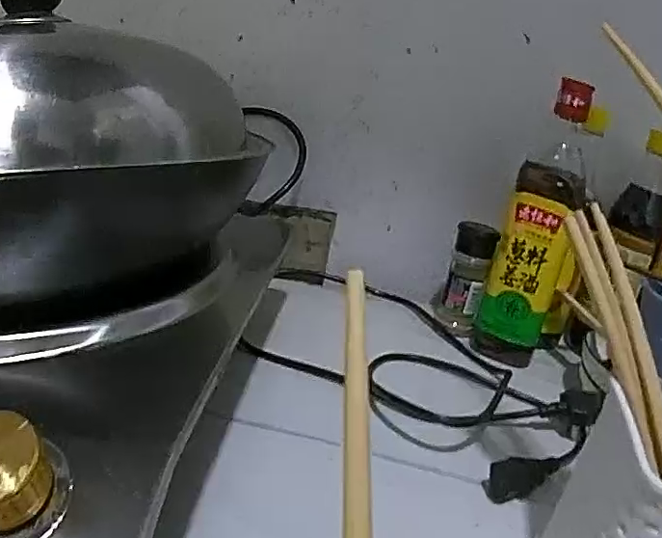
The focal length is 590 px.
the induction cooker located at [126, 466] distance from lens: 19.9 cm
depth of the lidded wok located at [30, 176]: 21.0 cm
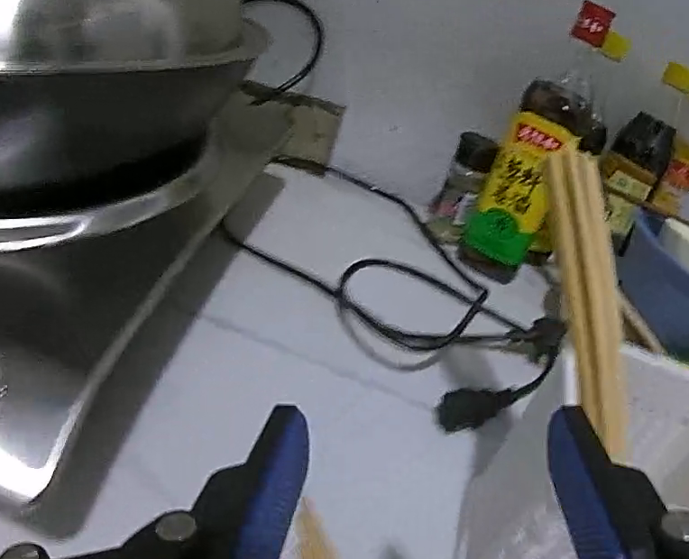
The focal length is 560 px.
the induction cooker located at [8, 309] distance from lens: 20.9 cm
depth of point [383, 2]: 49.3 cm
